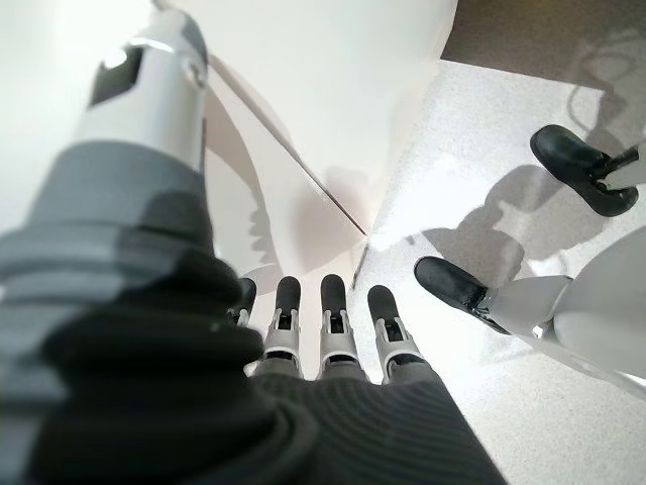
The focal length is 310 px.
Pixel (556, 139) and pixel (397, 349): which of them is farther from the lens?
Pixel (556, 139).
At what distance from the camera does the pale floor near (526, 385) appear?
Roughly 20.3 inches.
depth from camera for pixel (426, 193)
Roughly 23.1 inches.
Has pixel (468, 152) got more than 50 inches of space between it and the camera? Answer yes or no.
No.
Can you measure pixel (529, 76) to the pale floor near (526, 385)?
Roughly 21.1 inches.
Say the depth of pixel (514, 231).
Roughly 21.6 inches.
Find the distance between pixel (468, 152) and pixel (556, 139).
Roughly 5.0 inches.
